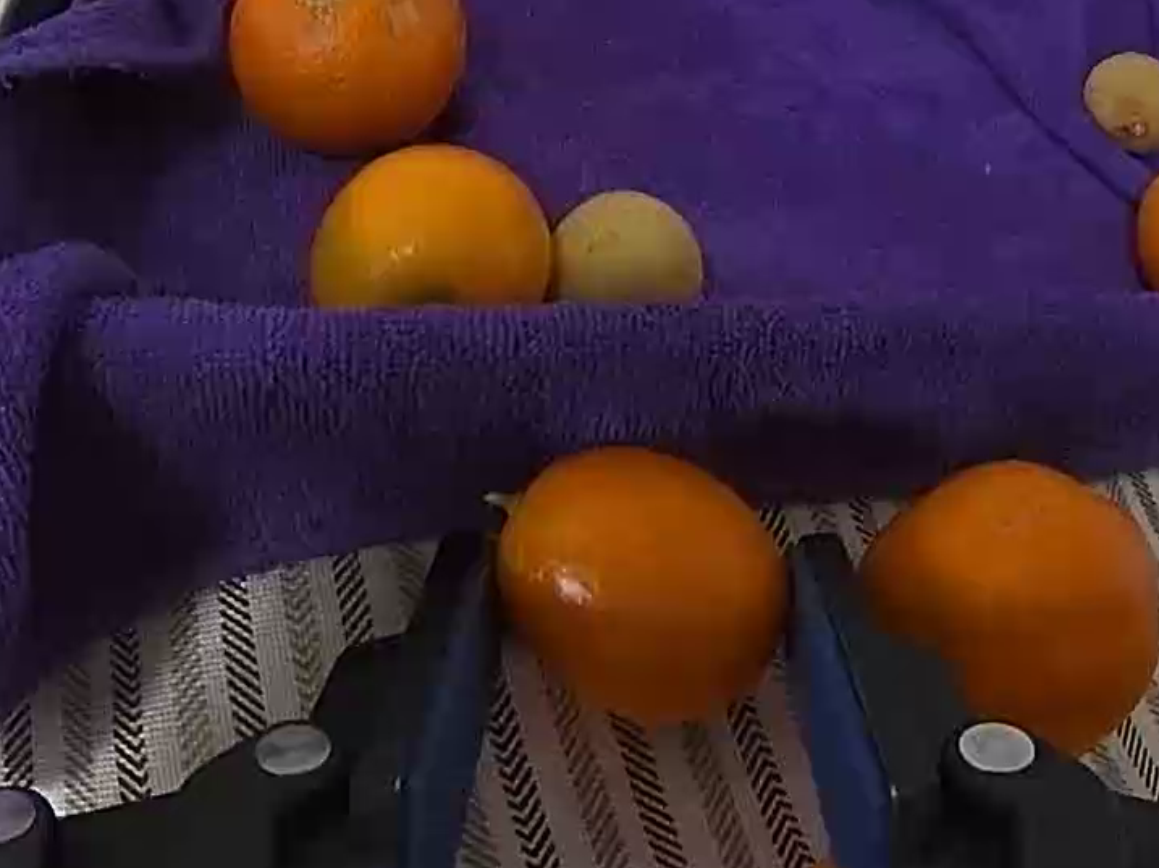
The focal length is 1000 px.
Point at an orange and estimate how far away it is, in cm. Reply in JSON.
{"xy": [642, 605], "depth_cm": 10.6}
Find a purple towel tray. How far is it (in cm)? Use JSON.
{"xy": [820, 367], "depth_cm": 12.9}
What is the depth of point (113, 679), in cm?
10.8
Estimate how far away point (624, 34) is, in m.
0.21
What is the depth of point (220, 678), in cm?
11.2
